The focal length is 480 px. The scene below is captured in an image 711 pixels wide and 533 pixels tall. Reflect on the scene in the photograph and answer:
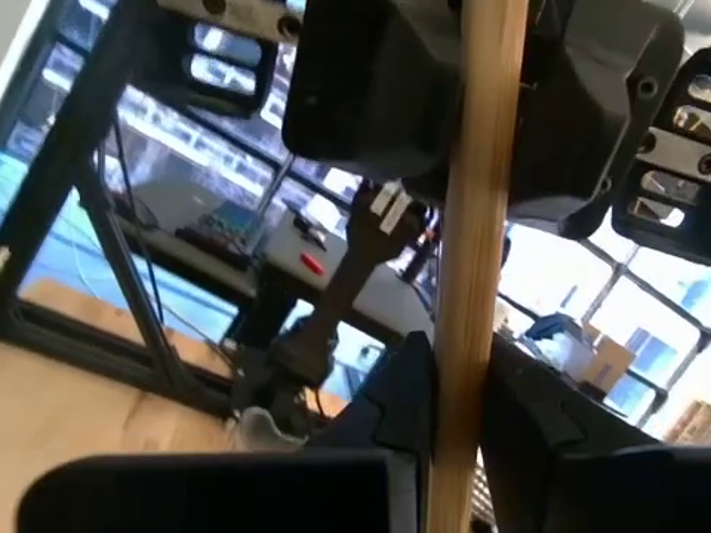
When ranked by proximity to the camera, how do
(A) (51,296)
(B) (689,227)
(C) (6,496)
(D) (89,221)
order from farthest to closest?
(A) (51,296), (D) (89,221), (C) (6,496), (B) (689,227)

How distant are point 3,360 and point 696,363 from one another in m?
4.964

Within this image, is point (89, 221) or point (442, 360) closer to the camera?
point (442, 360)

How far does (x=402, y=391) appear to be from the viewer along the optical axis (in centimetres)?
7.4

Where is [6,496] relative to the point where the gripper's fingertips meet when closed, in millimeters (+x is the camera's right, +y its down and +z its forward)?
(-318, 178, 335)

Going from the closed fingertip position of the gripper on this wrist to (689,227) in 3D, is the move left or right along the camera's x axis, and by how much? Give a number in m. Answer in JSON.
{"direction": "right", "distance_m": 0.092}

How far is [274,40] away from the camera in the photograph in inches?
5.52

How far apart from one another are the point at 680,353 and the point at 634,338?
0.446 m

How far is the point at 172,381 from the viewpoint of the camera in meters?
0.656

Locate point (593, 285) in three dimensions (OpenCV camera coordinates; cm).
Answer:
(211.3, 16.6, 405.5)

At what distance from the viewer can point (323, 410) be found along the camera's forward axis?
792 mm

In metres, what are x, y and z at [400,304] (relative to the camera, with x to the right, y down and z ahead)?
(0.122, 0.099, 1.256)

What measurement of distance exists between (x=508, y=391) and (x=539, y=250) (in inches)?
166.14

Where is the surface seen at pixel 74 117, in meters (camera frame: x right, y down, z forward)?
(-0.295, -0.158, 0.542)

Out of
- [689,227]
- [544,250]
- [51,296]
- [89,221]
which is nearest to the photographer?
[689,227]

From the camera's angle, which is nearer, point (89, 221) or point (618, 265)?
point (89, 221)

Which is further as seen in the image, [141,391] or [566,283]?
[566,283]

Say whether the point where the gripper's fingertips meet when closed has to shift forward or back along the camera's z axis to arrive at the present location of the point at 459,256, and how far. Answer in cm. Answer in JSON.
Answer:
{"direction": "back", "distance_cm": 2.3}

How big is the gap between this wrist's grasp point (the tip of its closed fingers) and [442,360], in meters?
0.020

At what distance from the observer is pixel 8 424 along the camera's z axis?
506 mm

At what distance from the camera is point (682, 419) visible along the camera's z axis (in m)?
4.084

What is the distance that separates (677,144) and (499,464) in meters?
0.128

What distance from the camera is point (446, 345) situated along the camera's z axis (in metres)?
0.087

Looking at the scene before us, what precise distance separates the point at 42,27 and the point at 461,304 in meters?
3.861

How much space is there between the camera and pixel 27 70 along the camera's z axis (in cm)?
316.3

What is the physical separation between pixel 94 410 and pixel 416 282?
3.650ft

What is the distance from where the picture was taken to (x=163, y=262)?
97.0 centimetres
